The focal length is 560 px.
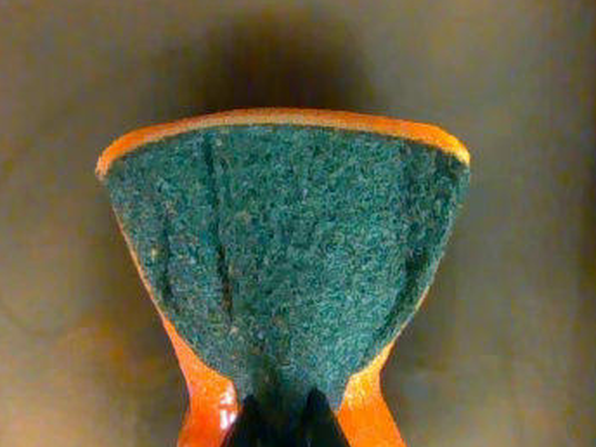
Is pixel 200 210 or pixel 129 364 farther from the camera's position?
pixel 129 364

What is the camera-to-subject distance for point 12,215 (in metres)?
0.117

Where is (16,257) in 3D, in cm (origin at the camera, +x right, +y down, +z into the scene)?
(-6.0, 0.7, 11.8)

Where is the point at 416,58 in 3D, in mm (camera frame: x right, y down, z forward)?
(24, -34, 116)

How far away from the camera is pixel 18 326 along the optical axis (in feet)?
0.397

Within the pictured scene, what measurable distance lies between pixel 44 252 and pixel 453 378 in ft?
0.310

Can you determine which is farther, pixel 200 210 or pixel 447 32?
pixel 447 32

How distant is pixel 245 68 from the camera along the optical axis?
4.49 inches

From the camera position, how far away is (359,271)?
89 millimetres

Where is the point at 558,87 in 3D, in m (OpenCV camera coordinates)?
(0.055, -0.029, 0.118)

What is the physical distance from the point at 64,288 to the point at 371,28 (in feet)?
0.277

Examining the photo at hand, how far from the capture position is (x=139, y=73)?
0.113 meters

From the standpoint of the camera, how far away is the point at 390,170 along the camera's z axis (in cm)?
8.9

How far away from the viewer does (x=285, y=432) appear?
0.260 feet

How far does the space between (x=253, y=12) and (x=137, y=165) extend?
0.140ft

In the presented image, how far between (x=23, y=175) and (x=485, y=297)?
0.337 ft

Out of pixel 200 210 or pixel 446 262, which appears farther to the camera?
pixel 446 262

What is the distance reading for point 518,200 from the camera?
12.2cm

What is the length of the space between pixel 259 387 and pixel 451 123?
0.068 m

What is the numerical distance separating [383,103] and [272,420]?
0.222 feet

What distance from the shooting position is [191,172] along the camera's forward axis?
0.088 meters
